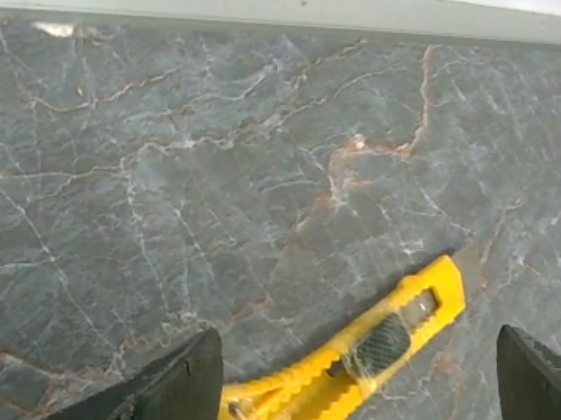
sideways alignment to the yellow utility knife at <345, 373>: Left: 0.4 cm
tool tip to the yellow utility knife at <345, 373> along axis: 2.0 cm
